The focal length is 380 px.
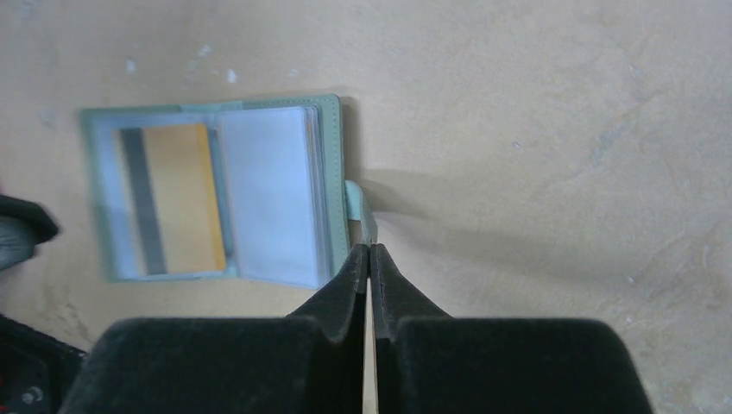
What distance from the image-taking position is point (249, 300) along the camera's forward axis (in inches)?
9.28

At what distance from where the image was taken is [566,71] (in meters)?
0.157

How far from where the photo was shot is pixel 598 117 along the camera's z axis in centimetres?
15.7

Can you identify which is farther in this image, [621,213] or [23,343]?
[23,343]

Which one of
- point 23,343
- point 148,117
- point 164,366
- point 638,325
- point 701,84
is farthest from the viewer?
point 23,343

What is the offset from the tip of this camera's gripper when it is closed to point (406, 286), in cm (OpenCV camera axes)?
(1.0, 0.4, -5.1)

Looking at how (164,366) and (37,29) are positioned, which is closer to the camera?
(164,366)

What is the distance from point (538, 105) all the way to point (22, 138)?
0.336 m

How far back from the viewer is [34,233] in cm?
12.3

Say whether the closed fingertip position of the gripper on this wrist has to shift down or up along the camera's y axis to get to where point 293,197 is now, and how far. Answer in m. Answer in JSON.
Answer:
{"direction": "up", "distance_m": 0.023}

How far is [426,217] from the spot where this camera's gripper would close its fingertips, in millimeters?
51

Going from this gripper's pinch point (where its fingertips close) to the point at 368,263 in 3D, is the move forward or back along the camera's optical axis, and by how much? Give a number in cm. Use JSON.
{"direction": "back", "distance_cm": 2.8}

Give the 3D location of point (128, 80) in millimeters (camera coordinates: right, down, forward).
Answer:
(-148, -81, 225)

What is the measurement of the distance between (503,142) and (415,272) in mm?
78

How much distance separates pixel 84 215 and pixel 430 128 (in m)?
0.249

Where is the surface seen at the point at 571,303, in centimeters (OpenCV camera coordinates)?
(9.5, 4.3, 17.8)

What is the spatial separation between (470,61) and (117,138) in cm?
18.2

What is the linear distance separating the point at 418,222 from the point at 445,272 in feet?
0.097

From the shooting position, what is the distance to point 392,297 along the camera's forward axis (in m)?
0.090

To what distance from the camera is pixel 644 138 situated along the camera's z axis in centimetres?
15.4

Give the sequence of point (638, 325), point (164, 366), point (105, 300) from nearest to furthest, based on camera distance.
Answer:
point (164, 366)
point (638, 325)
point (105, 300)

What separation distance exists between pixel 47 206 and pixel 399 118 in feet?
0.883

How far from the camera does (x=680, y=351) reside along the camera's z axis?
0.168m

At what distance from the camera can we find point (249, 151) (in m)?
0.194

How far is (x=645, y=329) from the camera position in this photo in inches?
6.72

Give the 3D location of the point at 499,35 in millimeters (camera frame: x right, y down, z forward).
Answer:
(55, -77, 161)

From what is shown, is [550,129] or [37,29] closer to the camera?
[550,129]
